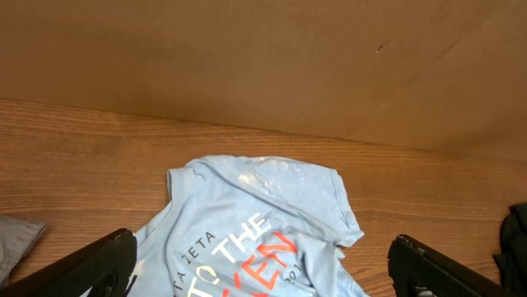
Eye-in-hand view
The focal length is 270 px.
How far off are the gripper fingertips from the grey garment near 20,232 (centimeters)? Round it. approximately 32 cm
Say whether the T-shirt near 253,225 is left of the gripper. Reply YES or NO. YES
if the hand moves 20 cm straight ahead, does it still fall short of the T-shirt
Reply YES or NO. YES
